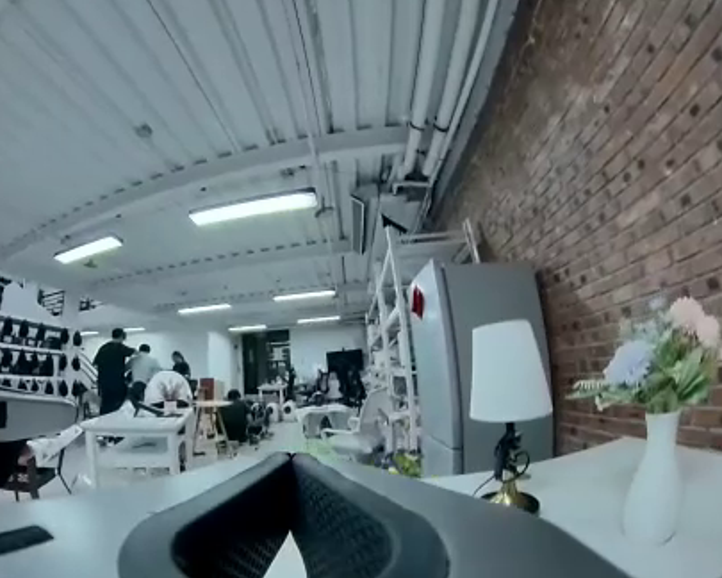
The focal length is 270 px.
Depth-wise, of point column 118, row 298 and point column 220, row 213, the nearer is point column 220, row 213.
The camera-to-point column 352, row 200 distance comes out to 276 cm.
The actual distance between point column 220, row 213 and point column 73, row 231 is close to 204 cm.
